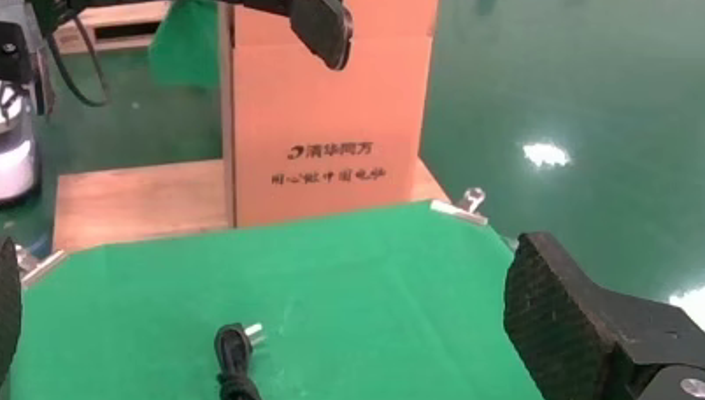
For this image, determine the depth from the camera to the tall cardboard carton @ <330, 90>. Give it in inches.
approx. 66.4 in

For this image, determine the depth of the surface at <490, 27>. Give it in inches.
approx. 130.4 in

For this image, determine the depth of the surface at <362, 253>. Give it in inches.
approx. 38.6 in

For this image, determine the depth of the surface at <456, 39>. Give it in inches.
approx. 126.2 in

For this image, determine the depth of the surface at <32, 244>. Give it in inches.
approx. 81.8 in

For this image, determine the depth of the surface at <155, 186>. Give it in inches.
approx. 89.5 in

